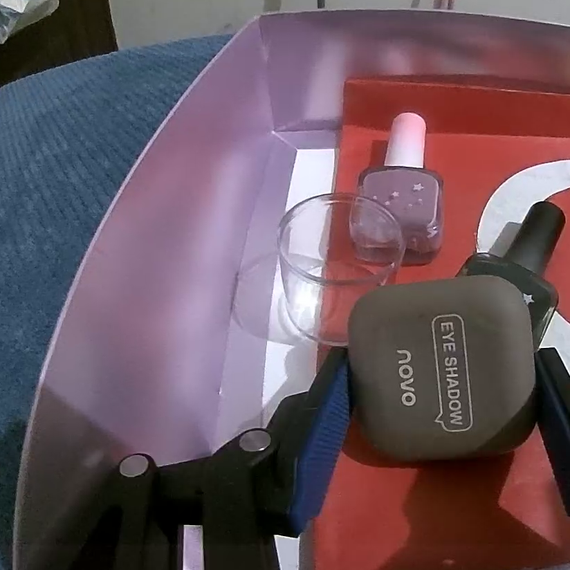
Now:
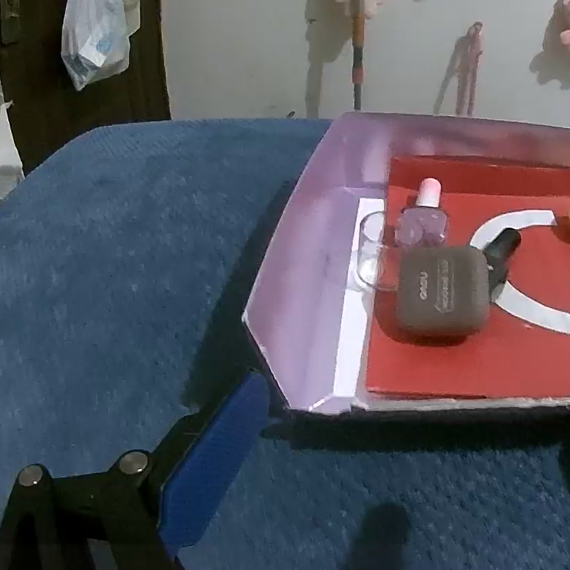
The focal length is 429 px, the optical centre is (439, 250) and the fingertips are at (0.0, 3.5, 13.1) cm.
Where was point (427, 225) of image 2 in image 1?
[407, 206]
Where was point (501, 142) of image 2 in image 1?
[510, 53]
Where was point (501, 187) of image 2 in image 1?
[515, 123]
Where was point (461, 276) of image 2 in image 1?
[480, 348]
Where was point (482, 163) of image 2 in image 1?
[485, 86]
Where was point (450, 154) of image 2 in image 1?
[437, 73]
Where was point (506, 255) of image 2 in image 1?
[545, 259]
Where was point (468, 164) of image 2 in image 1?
[465, 87]
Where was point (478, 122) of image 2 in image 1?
[476, 22]
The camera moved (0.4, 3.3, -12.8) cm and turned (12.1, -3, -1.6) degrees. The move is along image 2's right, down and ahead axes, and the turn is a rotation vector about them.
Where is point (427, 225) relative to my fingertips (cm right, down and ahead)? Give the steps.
In image 1: (407, 206)
Lens distortion: small
Without the rotation = (407, 206) rotated by (-12.1, 3, 1.6) degrees = (430, 296)
Shift in y = 296 - 225 = 71 px
Pixels from centre = 296 - 250 = 46 px
Depth = (focal length · move down - pixels from centre · move ahead) / shift = (429 · 3.3 - 46 · (-12.8)) / 71 = (1415.7 - (-588.8)) / 71 = 2004.5 / 71 = 28.2 cm
Right of the camera = (x - centre x) · depth / focal length = (427 - 439) · 28.2 / 429 = -0.8 cm
Down from the camera = (y - centre y) · depth / focal length = (225 - 250) · 28.2 / 429 = -1.6 cm
From the fingertips = (right, down, depth) - fingertips = (-0.8, -1.6, 28.2) - (0.0, 3.5, 13.1) = (-0.8, -5.1, 15.1) cm
Would closing now pinch that exact spot? no
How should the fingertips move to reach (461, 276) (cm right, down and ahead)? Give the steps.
In image 1: (480, 348)
Lens distortion: small
Without the rotation = (480, 348) rotated by (-12.1, 3, 1.6) degrees = (503, 452)
Shift in y = 452 - 276 = 176 px
Pixels from centre = 452 - 250 = 202 px
Depth = (focal length · move down - pixels from centre · move ahead) / shift = (429 · 3.3 - 202 · (-12.8)) / 176 = (1415.7 - (-2585.6)) / 176 = 4001.3 / 176 = 22.7 cm
Right of the camera = (x - centre x) · depth / focal length = (461 - 439) · 22.7 / 429 = 1.2 cm
Down from the camera = (y - centre y) · depth / focal length = (276 - 250) · 22.7 / 429 = 1.4 cm
From the fingertips = (right, down, depth) - fingertips = (1.2, 1.4, 22.7) - (0.0, 3.5, 13.1) = (1.2, -2.1, 9.6) cm
Would closing now pinch that exact spot? no
